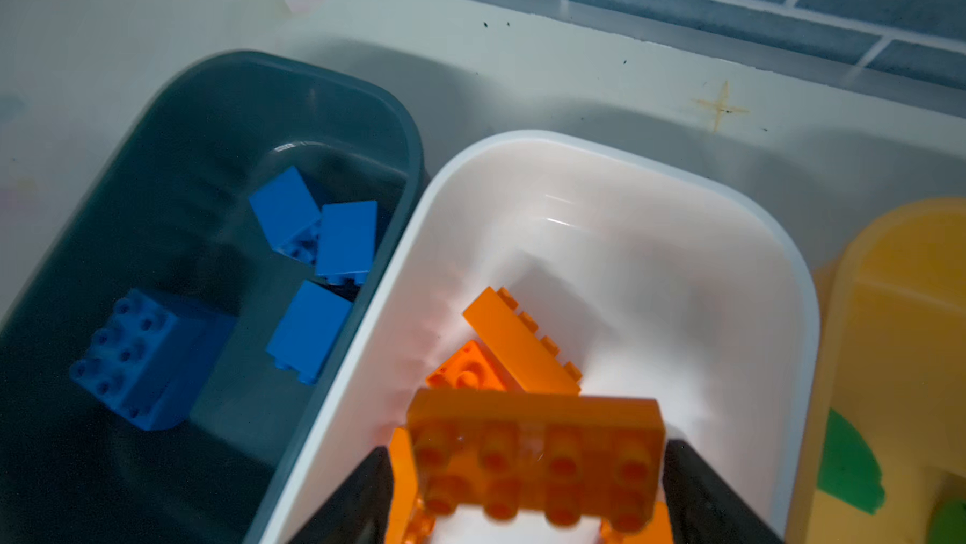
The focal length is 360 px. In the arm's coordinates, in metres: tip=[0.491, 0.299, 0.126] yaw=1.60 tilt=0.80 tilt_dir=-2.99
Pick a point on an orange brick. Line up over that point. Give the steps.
Orange brick: pixel (536, 452)
Going straight down, the gripper lands at: (519, 459)
Gap right in the image ≈ 0.006 m
Gap up in the image ≈ 0.004 m
Image right, in the arm's axes = (cos(yaw), sin(yaw)) = (cos(1.60), sin(1.60)) = (-0.029, 1.000)
Image up, in the arm's axes = (-sin(yaw), cos(yaw)) = (-1.000, -0.029)
Move = gap right × image right + gap up × image up = 0.006 × (-0.029, 1.000) + 0.004 × (-1.000, -0.029) = (-0.004, 0.006) m
New position = tip + move = (0.491, 0.299) + (-0.004, 0.006) = (0.487, 0.305) m
Distance to move = √((-0.004)² + 0.006²) = 0.007 m
Lined up already (within 0.02 m)? 0.007 < 0.02, so yes
